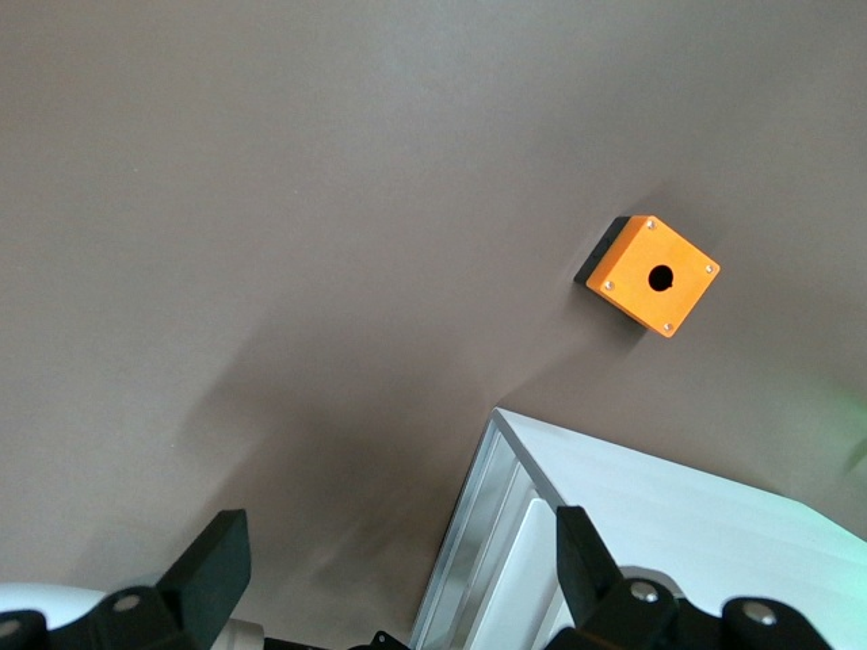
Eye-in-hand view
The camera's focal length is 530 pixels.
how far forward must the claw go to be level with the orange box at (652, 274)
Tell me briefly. 27.2cm forward.
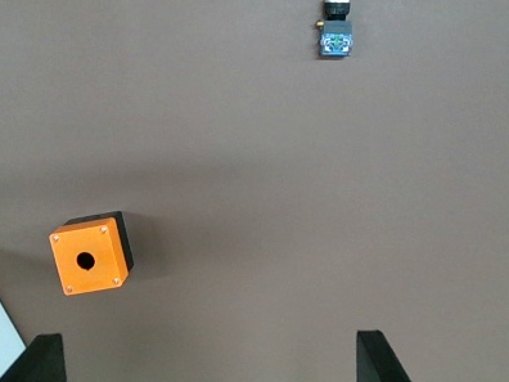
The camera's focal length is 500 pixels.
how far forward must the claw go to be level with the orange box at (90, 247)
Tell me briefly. 40.8cm forward.
